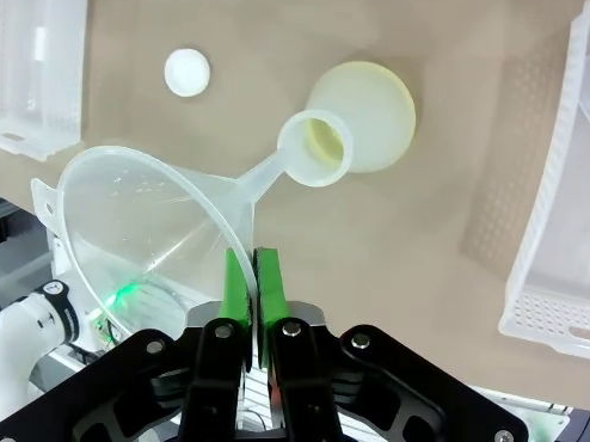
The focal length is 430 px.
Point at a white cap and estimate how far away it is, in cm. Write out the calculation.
Pixel: (188, 71)
Endpoints: (187, 49), (187, 96)
Size in the image = 96 - 49 = 47 px
True size ~ 5.2 cm
Depth = focal length * true size / size in the image = 430 * 5.2 / 47 = 47.6 cm
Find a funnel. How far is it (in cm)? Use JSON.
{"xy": [146, 226], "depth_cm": 18.4}
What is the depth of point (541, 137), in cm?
33.1
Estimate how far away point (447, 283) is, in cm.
40.1
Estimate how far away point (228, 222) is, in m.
0.130
